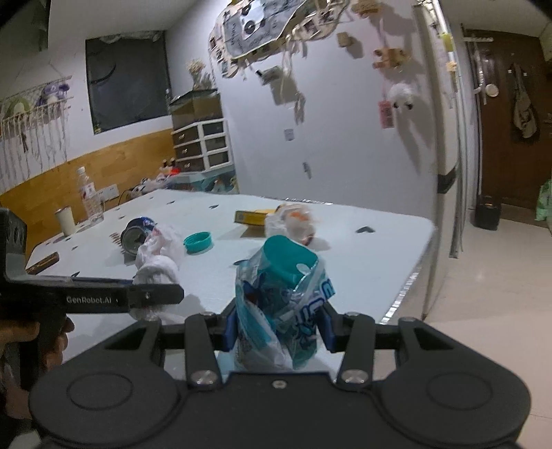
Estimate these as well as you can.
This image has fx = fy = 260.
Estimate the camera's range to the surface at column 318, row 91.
Approximately 37.3 inches.
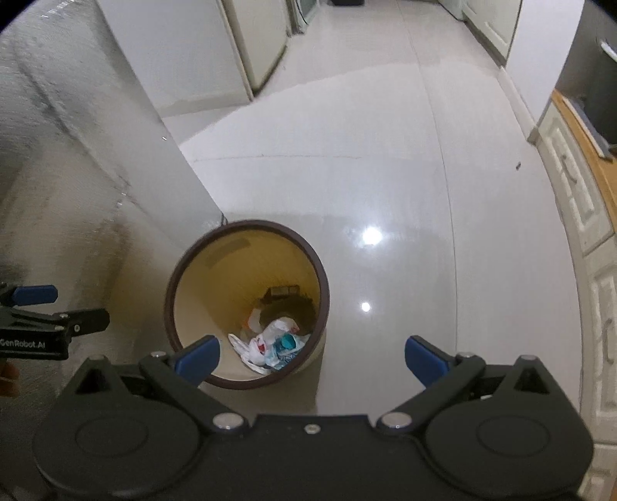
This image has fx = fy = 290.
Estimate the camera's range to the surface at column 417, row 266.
Approximately 25.4 inches.
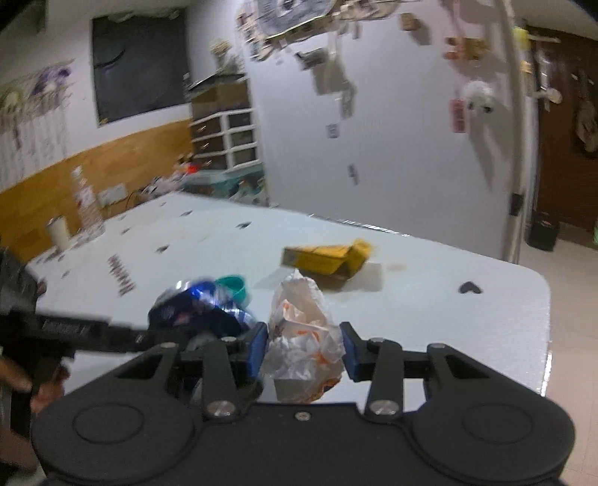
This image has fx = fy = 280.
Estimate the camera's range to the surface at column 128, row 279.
Approximately 16.1 inches.
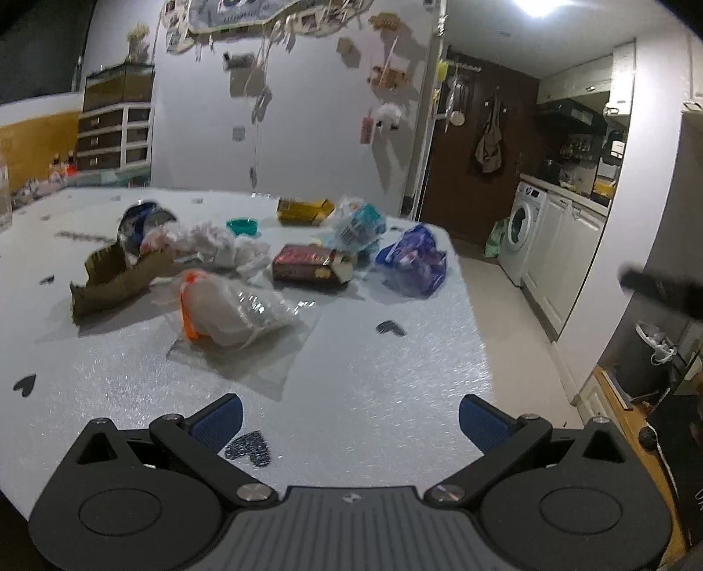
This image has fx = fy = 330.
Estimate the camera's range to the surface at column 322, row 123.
Approximately 40.5 inches.
